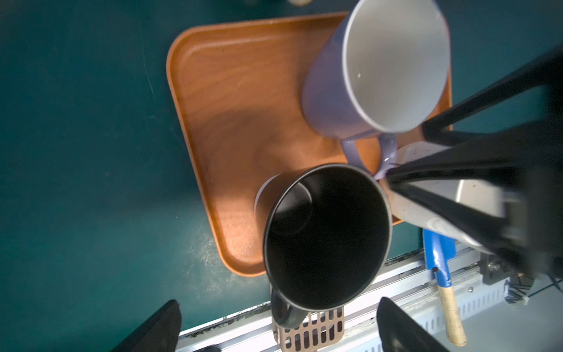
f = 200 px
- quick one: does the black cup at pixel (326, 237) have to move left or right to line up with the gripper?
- left
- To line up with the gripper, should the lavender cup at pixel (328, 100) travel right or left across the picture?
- left
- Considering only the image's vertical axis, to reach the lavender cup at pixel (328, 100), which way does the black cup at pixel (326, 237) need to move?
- up
